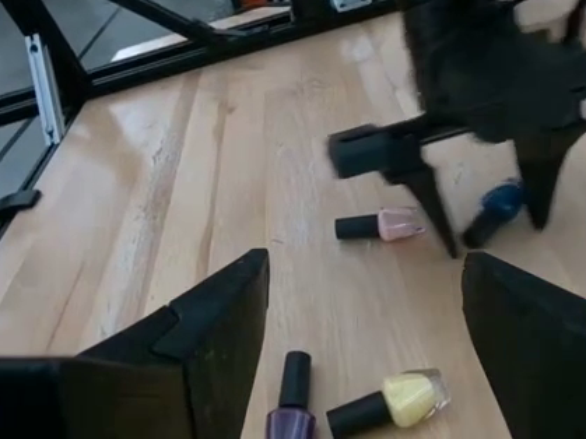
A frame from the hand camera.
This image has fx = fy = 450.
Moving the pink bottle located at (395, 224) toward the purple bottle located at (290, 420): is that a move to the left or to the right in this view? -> left
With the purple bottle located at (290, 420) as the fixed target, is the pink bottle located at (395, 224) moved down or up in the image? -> down
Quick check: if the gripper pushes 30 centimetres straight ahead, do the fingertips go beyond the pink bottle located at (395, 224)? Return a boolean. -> true
